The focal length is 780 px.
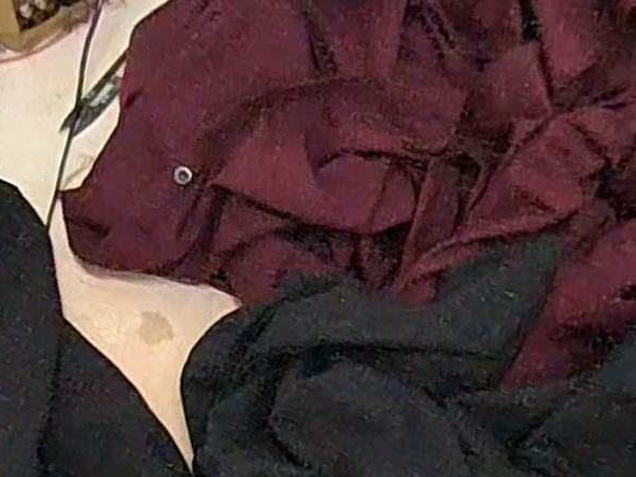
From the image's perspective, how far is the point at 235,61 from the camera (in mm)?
501

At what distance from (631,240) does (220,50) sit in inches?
10.93

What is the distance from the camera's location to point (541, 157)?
0.493 meters

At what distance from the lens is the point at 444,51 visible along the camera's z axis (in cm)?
52.7

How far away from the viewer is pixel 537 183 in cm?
49.0

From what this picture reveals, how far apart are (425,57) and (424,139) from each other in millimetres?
59

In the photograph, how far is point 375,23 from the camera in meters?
0.539

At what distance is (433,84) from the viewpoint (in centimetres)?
52.1

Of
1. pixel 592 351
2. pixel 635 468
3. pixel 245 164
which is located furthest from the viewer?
pixel 245 164

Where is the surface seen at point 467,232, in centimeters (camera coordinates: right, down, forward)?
(8.9, -0.3, 49.0)

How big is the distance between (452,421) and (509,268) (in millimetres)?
112

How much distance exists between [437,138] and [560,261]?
0.351 ft

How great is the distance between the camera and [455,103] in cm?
51.4

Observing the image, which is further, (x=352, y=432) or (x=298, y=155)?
(x=298, y=155)

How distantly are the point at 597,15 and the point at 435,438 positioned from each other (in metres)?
0.312

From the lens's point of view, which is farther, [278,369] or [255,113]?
[255,113]

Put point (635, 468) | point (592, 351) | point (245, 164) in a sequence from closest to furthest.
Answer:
point (635, 468), point (592, 351), point (245, 164)

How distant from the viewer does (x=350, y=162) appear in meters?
0.500

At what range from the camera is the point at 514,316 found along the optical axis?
17.41 inches

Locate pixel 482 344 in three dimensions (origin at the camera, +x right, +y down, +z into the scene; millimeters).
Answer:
(86, 56, 428)

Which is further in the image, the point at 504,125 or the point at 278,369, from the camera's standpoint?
the point at 504,125

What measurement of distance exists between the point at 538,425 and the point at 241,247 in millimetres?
194

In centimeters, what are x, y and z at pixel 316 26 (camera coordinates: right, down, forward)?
(-0.2, -14.1, 53.2)
